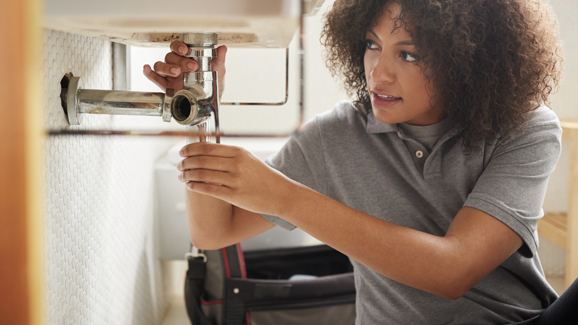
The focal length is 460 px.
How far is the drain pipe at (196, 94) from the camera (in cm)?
56.1
